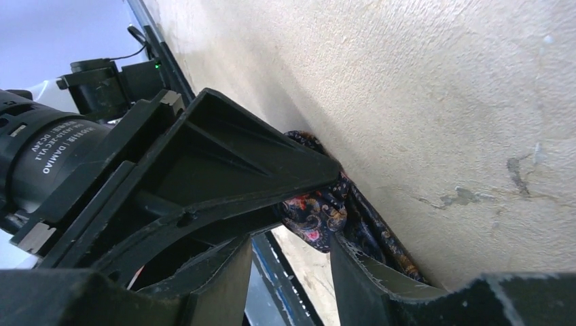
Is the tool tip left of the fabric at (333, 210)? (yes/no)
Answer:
yes
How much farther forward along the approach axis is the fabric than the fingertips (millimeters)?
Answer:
14
